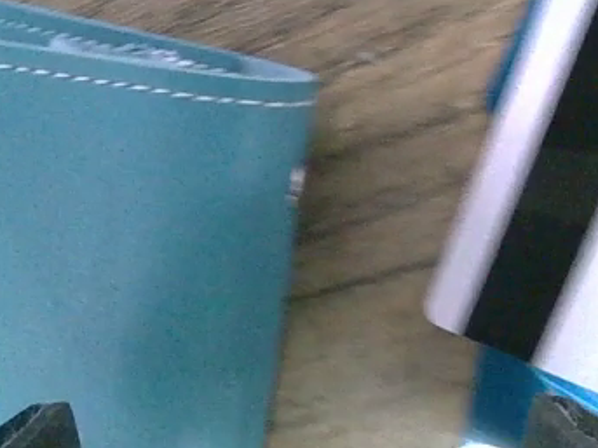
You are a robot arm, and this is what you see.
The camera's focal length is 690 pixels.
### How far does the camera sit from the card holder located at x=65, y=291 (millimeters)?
100 mm

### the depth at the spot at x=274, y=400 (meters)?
0.121 m

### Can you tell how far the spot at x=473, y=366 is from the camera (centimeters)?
10.9 cm

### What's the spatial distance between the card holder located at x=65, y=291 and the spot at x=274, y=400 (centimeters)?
4.2 cm

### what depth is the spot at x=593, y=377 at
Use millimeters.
102 mm

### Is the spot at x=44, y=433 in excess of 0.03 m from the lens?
yep

